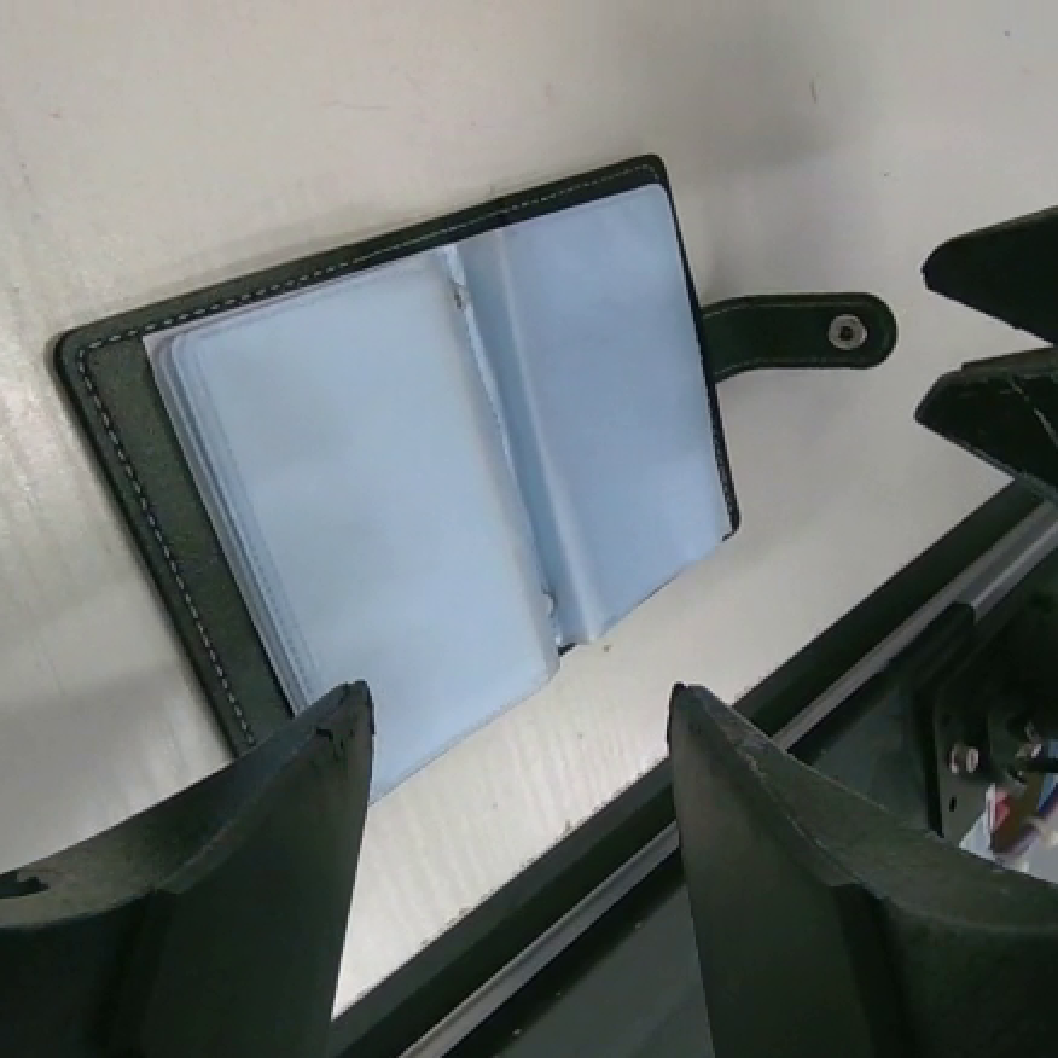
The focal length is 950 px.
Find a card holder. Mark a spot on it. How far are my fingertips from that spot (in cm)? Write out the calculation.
Where the fingertips would meet: pixel (516, 704), depth ≈ 14.9 cm
Card holder: pixel (407, 460), depth ≈ 18.3 cm
Ahead = object depth − fingertip depth = 18.3 − 14.9 = 3.4 cm
Right of the fingertips ≈ -2.1 cm
Down from the fingertips ≈ -4.3 cm
Straight-line distance = √(ahead² + right² + down²) = √(3.4² + (-2.1)² + (-4.3)²) = 5.9 cm
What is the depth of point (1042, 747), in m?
0.454
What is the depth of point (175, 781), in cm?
16.5
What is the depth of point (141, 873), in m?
0.077
